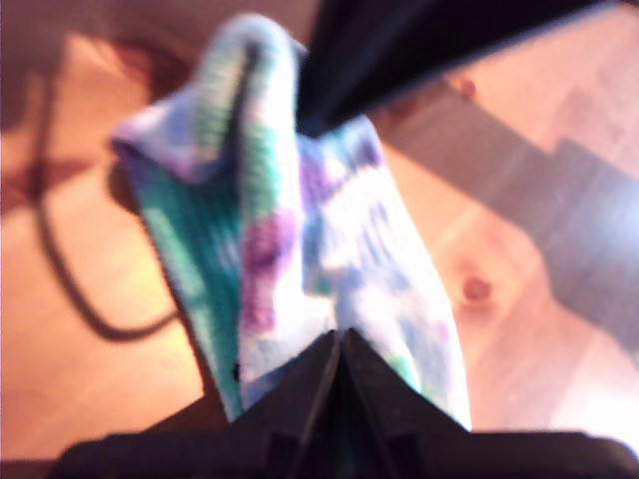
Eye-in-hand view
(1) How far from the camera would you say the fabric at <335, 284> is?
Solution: 13.8 centimeters.
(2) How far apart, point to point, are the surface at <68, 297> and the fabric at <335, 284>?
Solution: 7.5 centimeters.
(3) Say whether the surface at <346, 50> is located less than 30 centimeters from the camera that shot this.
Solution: Yes.
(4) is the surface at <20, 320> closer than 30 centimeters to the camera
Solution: Yes.
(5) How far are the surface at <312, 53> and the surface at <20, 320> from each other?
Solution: 10.3 centimeters.
